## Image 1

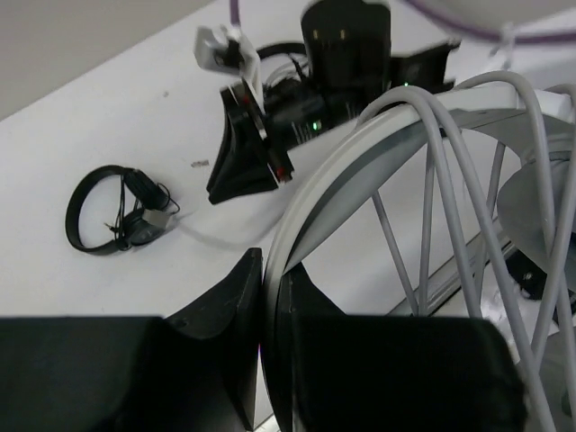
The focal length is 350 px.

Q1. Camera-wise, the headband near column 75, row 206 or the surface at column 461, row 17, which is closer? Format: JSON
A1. {"value": "headband near column 75, row 206"}

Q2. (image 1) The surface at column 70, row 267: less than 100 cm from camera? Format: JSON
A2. {"value": true}

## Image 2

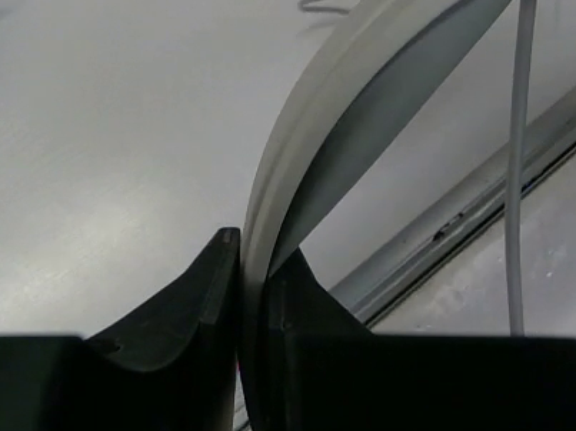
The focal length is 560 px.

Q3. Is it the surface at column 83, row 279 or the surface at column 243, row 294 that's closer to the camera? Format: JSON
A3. {"value": "surface at column 243, row 294"}

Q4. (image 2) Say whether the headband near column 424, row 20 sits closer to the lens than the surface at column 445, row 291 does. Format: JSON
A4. {"value": true}

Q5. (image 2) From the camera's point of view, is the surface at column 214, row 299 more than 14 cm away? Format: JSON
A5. {"value": false}

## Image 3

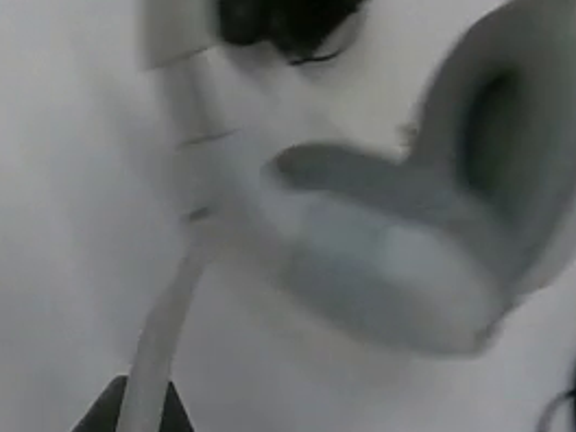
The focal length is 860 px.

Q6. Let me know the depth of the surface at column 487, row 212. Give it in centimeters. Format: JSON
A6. {"value_cm": 34}

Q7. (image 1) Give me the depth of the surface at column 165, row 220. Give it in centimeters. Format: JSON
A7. {"value_cm": 55}

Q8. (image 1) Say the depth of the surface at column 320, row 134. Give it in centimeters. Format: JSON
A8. {"value_cm": 36}

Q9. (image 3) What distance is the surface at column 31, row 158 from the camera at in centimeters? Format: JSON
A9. {"value_cm": 43}

